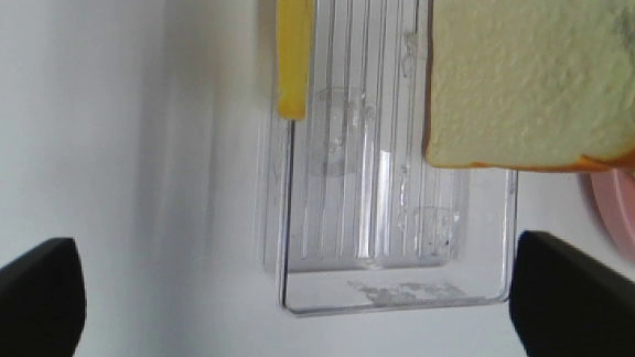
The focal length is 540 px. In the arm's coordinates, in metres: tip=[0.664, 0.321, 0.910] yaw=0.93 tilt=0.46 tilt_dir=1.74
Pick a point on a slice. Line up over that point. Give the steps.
Slice: pixel (540, 85)
Spot straight below the gripper: (183, 176)
Error right in the picture ~ 0.157 m
Error up in the picture ~ 0.050 m
Picture right, in the arm's axes = (cos(yaw), sin(yaw)) = (cos(0.93), sin(0.93)) = (0.598, 0.802)
Picture up, in the arm's axes = (-sin(yaw), cos(yaw)) = (-0.802, 0.598)
Move = error right * picture right + error up * picture up = 0.157 * (0.598, 0.802) + 0.050 * (-0.802, 0.598) = (0.054, 0.156) m
Target = tip + move = (0.664, 0.321) + (0.054, 0.156) = (0.718, 0.477) m
Distance to move = sqrt(0.054**2 + 0.156**2) = 0.165 m
Lined up before the move (within 0.02 m)? 0.165 >= 0.02, so no
